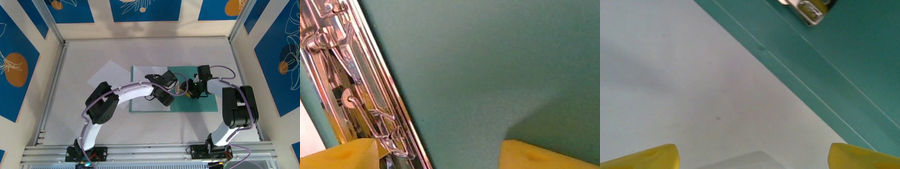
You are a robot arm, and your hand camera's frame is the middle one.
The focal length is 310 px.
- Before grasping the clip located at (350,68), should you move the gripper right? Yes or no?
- no
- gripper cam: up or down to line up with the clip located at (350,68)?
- up
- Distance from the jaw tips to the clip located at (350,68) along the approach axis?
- approximately 2.9 centimeters
